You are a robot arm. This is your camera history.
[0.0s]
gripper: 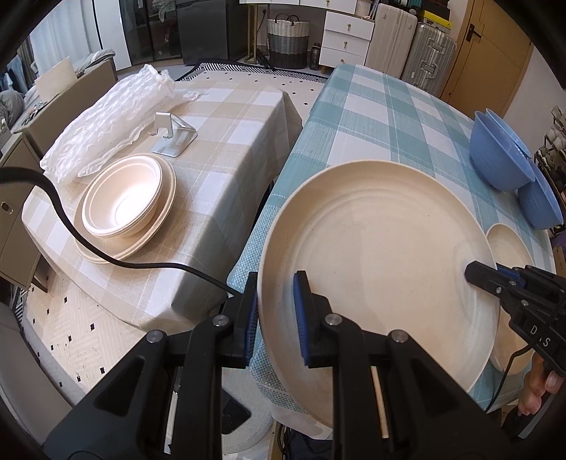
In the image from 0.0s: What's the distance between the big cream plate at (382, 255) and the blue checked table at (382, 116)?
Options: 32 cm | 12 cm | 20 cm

32 cm

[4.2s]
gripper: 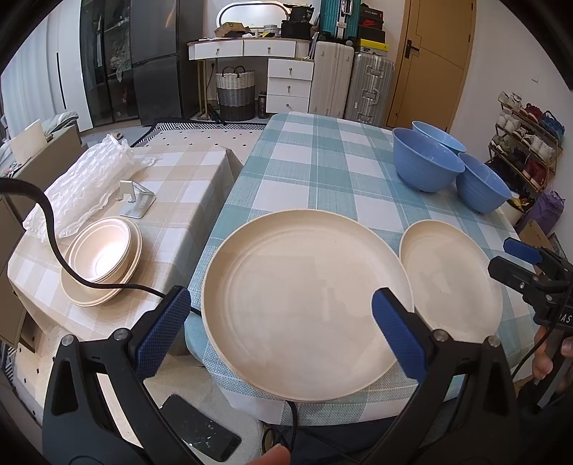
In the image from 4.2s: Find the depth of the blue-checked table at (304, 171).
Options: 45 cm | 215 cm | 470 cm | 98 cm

45 cm

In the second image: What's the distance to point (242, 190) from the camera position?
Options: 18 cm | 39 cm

39 cm

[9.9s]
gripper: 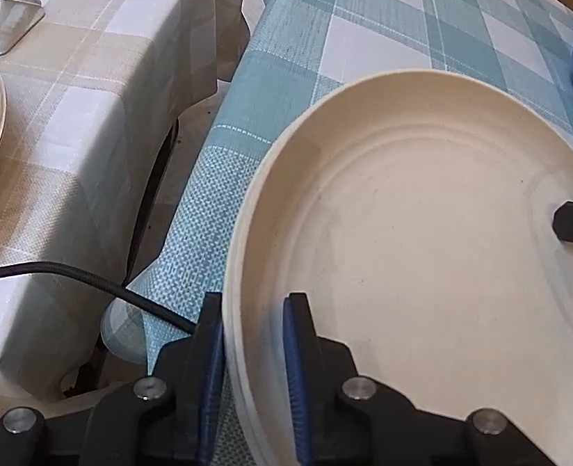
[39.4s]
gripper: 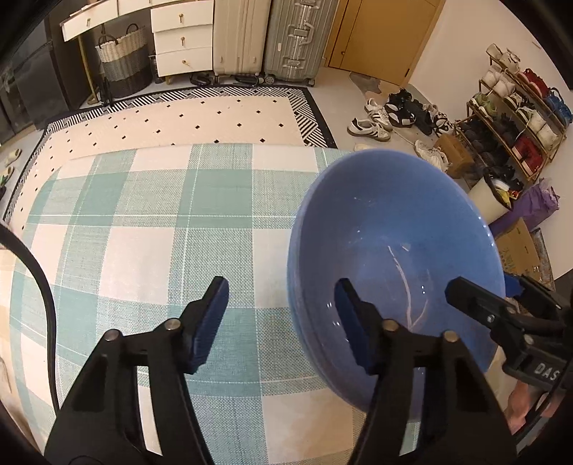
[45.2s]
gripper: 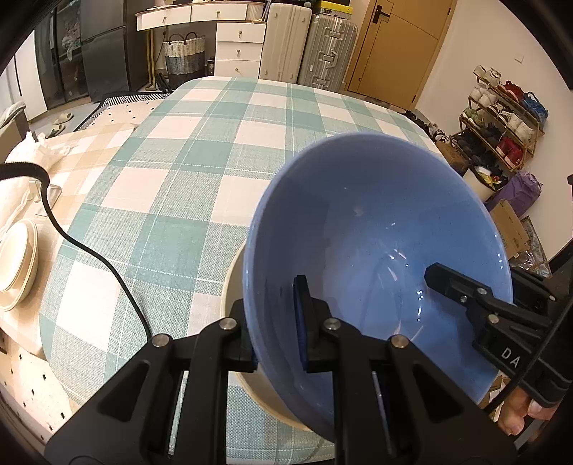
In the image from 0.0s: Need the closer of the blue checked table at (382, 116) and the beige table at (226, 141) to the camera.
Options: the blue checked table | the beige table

the blue checked table

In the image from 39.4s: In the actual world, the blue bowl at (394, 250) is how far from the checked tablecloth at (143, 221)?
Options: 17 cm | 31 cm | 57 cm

31 cm

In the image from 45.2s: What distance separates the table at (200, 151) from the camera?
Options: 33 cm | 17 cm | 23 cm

33 cm

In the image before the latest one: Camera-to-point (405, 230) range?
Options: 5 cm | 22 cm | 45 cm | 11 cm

22 cm

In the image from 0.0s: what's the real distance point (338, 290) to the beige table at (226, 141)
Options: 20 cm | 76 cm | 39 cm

39 cm

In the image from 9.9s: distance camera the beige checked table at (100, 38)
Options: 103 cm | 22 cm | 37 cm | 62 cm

37 cm

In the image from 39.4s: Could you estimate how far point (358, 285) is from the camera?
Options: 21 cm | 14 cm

21 cm

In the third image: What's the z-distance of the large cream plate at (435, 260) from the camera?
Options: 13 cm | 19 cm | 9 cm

19 cm

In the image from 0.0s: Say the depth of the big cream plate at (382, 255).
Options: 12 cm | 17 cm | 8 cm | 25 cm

17 cm

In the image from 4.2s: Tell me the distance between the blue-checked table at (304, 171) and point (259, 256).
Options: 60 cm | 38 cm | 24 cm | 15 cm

24 cm

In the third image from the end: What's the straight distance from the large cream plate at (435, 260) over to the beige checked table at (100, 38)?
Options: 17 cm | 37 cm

37 cm

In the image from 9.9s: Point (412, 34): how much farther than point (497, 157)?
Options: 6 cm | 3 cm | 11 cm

11 cm

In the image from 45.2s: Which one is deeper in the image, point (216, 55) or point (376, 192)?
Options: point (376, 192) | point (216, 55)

point (216, 55)

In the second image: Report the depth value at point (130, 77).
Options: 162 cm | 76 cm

162 cm

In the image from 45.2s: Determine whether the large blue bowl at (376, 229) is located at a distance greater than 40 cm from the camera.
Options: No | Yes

No

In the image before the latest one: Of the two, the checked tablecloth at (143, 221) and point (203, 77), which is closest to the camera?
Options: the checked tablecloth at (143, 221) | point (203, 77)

the checked tablecloth at (143, 221)

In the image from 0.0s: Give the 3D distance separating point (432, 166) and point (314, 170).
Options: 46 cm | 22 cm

22 cm

